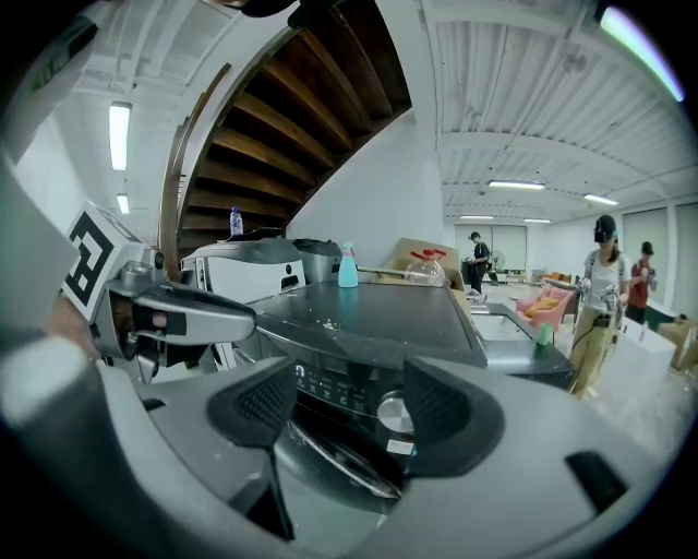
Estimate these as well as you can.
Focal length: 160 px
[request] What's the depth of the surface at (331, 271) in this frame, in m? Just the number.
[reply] 1.43
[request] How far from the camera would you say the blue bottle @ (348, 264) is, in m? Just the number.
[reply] 0.68
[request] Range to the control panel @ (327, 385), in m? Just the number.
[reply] 0.23
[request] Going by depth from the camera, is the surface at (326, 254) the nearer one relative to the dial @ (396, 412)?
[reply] no
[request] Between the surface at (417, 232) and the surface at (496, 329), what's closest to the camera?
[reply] surface at (496, 329)
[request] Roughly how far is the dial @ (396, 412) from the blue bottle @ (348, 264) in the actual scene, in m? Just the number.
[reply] 0.56
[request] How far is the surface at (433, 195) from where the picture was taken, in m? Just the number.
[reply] 1.75
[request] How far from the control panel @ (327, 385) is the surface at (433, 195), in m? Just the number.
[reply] 2.16
